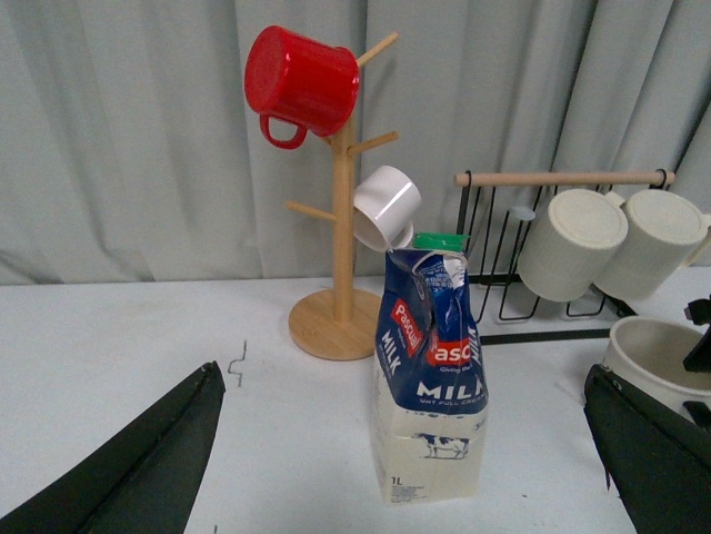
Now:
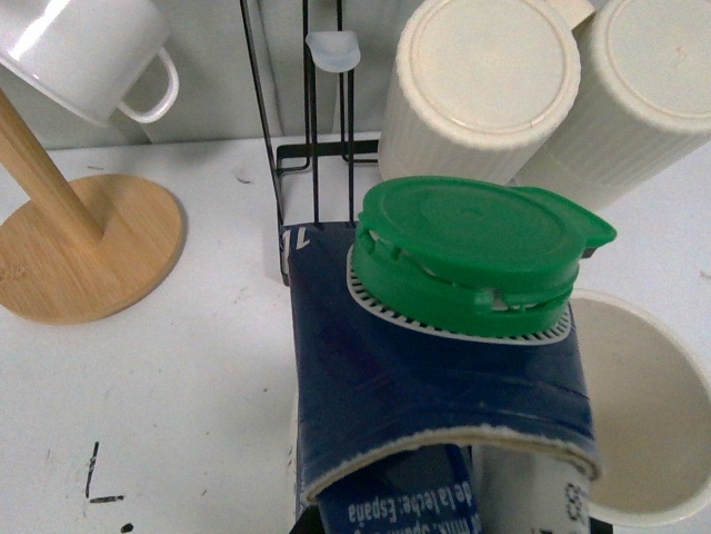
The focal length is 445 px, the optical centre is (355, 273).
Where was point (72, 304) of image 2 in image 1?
[348, 347]
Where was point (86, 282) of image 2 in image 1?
[352, 337]
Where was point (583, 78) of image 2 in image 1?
[629, 223]
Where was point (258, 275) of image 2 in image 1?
hidden
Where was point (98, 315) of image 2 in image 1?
[363, 354]
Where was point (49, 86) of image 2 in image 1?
[381, 228]
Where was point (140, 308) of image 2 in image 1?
hidden
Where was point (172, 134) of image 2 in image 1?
[371, 267]
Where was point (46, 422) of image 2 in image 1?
[349, 406]
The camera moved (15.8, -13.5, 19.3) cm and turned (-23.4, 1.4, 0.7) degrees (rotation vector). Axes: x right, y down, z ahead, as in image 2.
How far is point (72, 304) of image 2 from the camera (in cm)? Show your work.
In image 1: (348, 347)
Lens distortion: small
Corrected for the turn = (348, 347) rotated by (23.4, -1.4, -0.7) degrees = (337, 163)
Parallax in x = 337 - 72 = 265 px
Pixels from centre = 337 - 355 = -18 px
Depth = (focal length * move right - pixels from centre * move ahead) / parallax = (445 * 15.8 - (-18) * 19.3) / 265 = (7031 - (-347.4)) / 265 = 7378.4 / 265 = 27.8 cm
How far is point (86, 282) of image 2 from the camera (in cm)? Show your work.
In image 1: (352, 337)
Lens distortion: small
Corrected for the turn = (352, 337) rotated by (23.4, -1.4, -0.7) degrees = (340, 152)
Parallax in x = 340 - 86 = 254 px
Pixels from centre = 340 - 355 = -15 px
Depth = (focal length * move right - pixels from centre * move ahead) / parallax = (445 * 15.8 - (-15) * 19.3) / 254 = (7031 - (-289.5)) / 254 = 7320.5 / 254 = 28.8 cm
